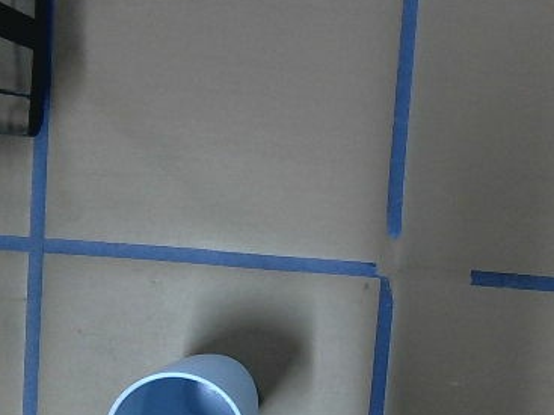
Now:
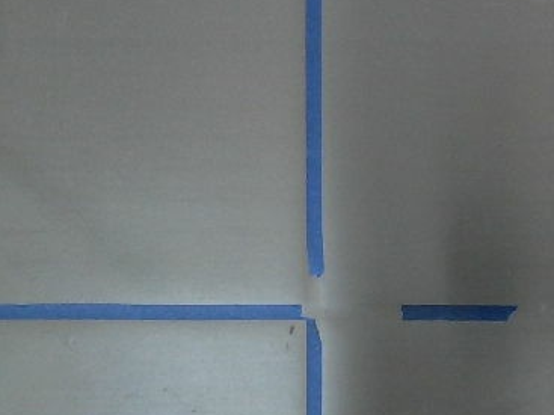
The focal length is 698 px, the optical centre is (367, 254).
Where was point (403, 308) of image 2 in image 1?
[473, 274]
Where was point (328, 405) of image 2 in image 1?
[394, 359]
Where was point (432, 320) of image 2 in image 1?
[499, 287]
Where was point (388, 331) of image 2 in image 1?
[457, 294]
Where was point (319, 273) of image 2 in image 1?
[396, 234]
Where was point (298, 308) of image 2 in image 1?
[373, 266]
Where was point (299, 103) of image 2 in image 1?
[391, 71]
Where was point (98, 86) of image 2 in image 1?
[202, 41]
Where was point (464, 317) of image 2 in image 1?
[529, 286]
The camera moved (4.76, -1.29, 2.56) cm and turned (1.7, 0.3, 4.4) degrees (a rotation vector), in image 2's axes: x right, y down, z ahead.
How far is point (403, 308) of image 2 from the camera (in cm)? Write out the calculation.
Match in image 1: (473, 274)
Lens distortion: small
Without the rotation = (473, 274) rotated by (-1.7, -0.3, -4.4) degrees = (471, 287)
Shift in x = 471 - 403 = 68 px
Pixels from centre = 471 - 367 = 104 px
Depth = (focal length * move right - pixels from centre * move ahead) / shift = (698 * 4.76 - 104 * 2.56) / 68 = (3322.48 - 266.24) / 68 = 3056.24 / 68 = 44.9 cm
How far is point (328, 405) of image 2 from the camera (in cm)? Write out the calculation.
Match in image 1: (394, 359)
Lens distortion: small
Without the rotation = (394, 359) rotated by (-1.7, -0.3, -4.4) degrees = (399, 378)
Shift in x = 399 - 328 = 71 px
Pixels from centre = 399 - 367 = 32 px
Depth = (focal length * move right - pixels from centre * move ahead) / shift = (698 * 4.76 - 32 * 2.56) / 71 = (3322.48 - 81.92) / 71 = 3240.56 / 71 = 45.6 cm
